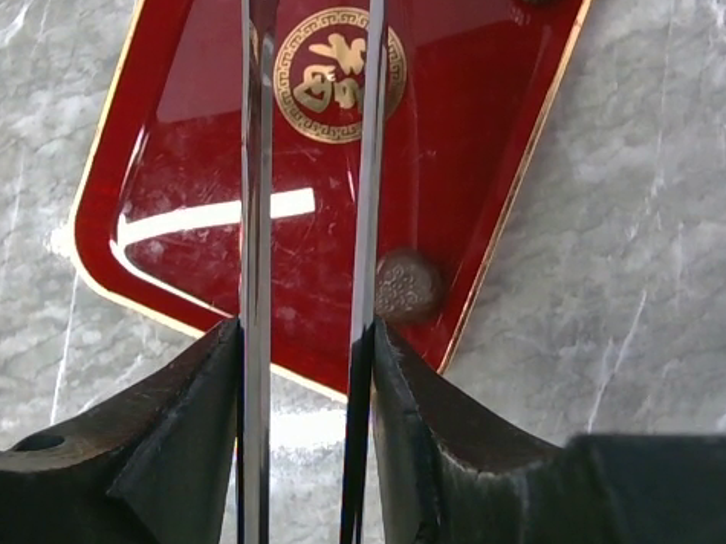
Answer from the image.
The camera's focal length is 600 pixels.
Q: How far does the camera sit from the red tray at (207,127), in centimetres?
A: Roughly 25.5 centimetres.
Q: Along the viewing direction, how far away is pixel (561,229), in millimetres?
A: Roughly 238 millimetres.
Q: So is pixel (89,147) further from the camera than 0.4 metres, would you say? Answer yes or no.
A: No.
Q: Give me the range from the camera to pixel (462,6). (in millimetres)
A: Roughly 238 millimetres.
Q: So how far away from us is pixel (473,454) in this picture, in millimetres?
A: Roughly 71 millimetres.
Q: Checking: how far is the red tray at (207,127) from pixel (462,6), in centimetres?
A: Roughly 11.6 centimetres.
